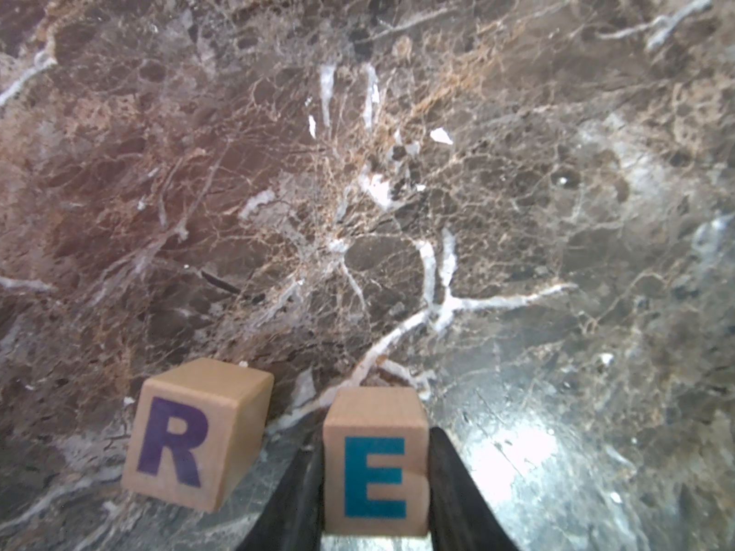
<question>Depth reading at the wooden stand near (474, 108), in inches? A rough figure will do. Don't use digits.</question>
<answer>No wooden stand in this image.</answer>
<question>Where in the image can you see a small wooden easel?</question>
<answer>Not visible.</answer>
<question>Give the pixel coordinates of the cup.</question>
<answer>No cup in this image.</answer>
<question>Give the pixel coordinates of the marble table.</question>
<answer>(414, 214)</answer>
